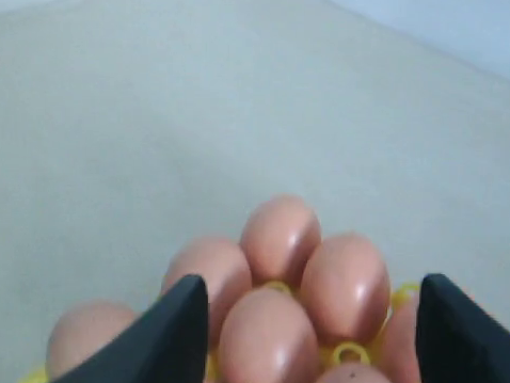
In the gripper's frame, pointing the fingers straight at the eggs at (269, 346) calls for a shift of 1.8 cm left and 6.4 cm down.
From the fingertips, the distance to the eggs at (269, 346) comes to 9.4 cm.
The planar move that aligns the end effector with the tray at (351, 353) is 1.5 cm right and 8.1 cm down.
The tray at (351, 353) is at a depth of 22.6 cm.
